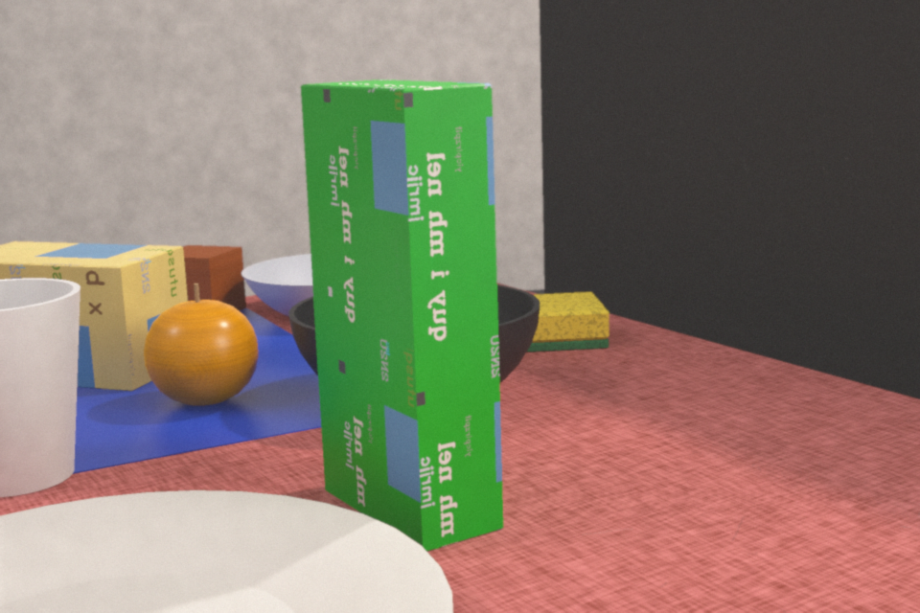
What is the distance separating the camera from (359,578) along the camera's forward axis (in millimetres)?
435

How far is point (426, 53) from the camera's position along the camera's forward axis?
13.083 ft

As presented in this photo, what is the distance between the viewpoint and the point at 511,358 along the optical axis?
64.0cm

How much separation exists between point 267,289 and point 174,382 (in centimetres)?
19.5

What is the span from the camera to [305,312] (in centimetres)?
69.2

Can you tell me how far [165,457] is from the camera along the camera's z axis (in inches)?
23.70

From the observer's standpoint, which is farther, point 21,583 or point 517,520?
point 517,520

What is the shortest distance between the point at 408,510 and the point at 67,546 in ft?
0.433

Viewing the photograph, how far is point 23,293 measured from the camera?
0.595 meters

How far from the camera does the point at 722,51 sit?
2.955 feet

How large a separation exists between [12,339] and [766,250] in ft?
1.814

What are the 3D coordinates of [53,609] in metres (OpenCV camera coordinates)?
(-0.145, 0.108, 0.436)

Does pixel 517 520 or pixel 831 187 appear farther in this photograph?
pixel 831 187

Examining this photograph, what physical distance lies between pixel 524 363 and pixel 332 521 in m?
0.291

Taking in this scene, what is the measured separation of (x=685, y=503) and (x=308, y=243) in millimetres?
3603

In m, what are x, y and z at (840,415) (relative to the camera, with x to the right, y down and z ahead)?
(0.196, 0.056, 0.631)

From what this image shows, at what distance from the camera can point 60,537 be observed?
477 millimetres

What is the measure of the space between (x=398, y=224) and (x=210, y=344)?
0.229 meters

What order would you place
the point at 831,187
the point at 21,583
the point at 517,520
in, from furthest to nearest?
the point at 831,187 → the point at 517,520 → the point at 21,583

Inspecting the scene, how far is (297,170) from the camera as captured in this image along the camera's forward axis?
13.146ft

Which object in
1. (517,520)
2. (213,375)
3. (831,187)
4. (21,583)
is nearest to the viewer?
(21,583)

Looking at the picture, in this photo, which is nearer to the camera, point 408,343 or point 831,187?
point 408,343

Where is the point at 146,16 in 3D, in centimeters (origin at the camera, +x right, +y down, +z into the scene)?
(-98.0, -90.5, 383.4)
